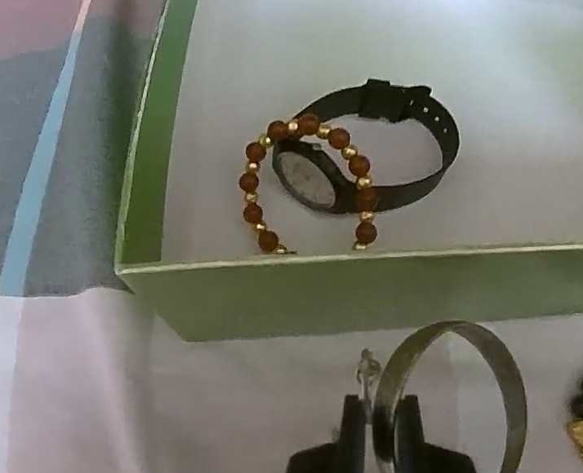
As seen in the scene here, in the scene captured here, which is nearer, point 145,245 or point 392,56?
point 145,245

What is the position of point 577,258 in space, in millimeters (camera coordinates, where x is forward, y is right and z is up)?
(126, 80, -5)

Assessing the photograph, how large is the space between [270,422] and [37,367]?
101mm

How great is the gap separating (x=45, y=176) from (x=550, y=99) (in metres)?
0.260

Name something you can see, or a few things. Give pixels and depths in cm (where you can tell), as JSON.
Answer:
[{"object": "black watch", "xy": [380, 156]}, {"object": "silver bangle", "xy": [509, 407]}, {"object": "green box", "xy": [460, 302], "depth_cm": 15.8}, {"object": "brown bead bracelet", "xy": [249, 188]}]

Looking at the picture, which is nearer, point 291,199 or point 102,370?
point 102,370

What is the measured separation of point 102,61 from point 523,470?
280 millimetres

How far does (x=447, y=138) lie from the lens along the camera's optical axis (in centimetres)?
21.3

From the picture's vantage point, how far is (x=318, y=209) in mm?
207

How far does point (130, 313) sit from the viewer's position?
7.29 inches

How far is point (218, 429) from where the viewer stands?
6.82 inches

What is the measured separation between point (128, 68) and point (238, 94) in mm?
67

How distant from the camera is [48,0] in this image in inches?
11.62

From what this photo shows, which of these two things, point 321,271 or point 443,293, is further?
point 443,293

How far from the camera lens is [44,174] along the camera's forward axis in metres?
0.228

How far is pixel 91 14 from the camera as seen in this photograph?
0.878 ft

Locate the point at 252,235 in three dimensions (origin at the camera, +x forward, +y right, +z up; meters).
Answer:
(0.206, -0.016, 0.001)

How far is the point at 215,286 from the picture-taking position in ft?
0.444
